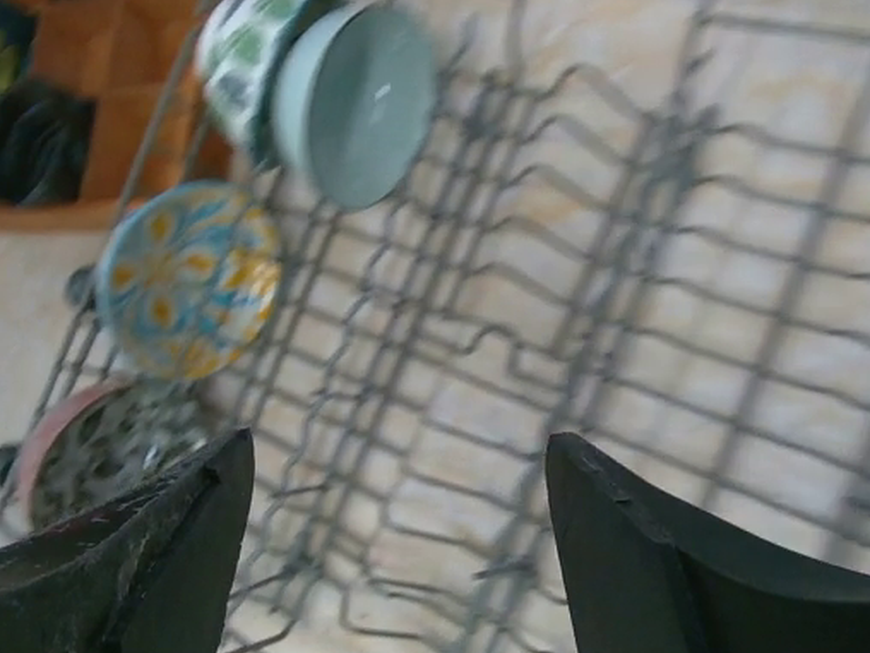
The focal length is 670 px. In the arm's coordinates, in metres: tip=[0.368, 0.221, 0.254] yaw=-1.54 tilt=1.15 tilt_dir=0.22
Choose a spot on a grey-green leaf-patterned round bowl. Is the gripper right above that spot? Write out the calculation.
Grey-green leaf-patterned round bowl: pixel (256, 24)
Spot straight below the gripper: (573, 484)
Gap right in the image ≈ -0.132 m
Gap up in the image ≈ 0.231 m
Image right, in the arm's axes = (cos(yaw), sin(yaw)) = (cos(-1.54), sin(-1.54)) = (0.031, -1.000)
Image up, in the arm's axes = (-sin(yaw), cos(yaw)) = (1.000, 0.031)
Move = gap right × image right + gap up × image up = -0.132 × (0.031, -1.000) + 0.231 × (1.000, 0.031) = (0.227, 0.139) m
Target = tip + move = (0.368, 0.221) + (0.227, 0.139) = (0.595, 0.360) m
Distance to move = √(0.227² + 0.139²) = 0.266 m
Lined up (within 0.02 m)? 0.266 ≥ 0.02, so no
